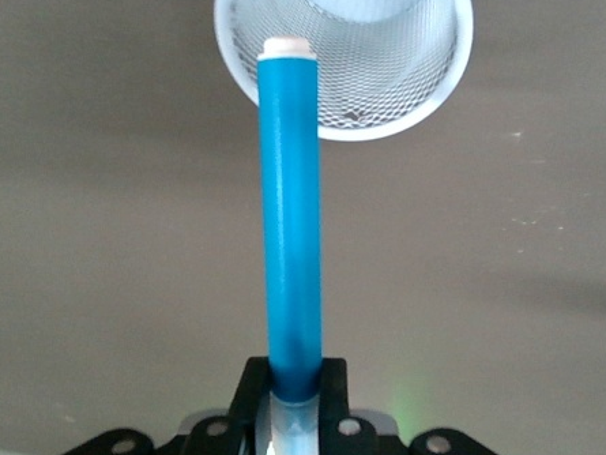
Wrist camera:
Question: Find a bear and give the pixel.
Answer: I don't see a bear.

Question: What's the range from the camera to the spot at column 10, row 259?
Answer: Roughly 50.0 cm.

Question: Can you tell how far the spot at column 452, row 188 is from the camera?
Answer: 35.1 cm.

Question: What's the distance to the marker from the camera position?
Answer: Estimated at 13.5 cm.

